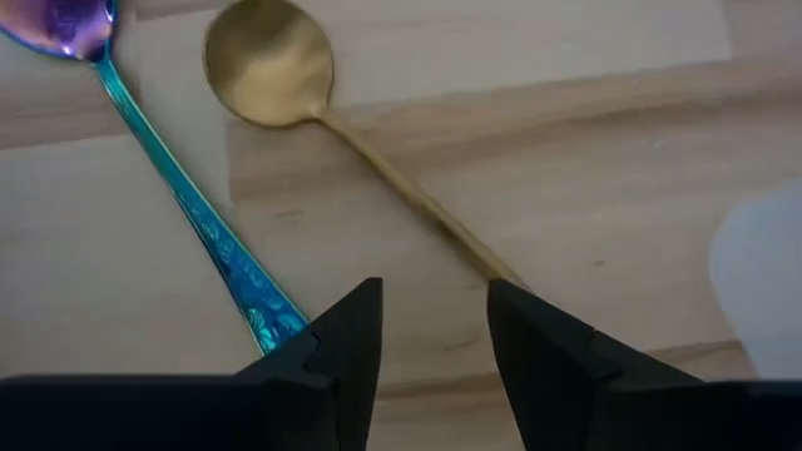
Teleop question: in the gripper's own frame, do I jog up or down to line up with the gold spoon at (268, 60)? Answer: up
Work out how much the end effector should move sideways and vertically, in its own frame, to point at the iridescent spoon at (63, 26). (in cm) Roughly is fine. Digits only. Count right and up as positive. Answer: [-12, 7]
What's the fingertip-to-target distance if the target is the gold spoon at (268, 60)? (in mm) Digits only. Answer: 96
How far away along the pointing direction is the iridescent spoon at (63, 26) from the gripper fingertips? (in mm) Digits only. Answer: 53
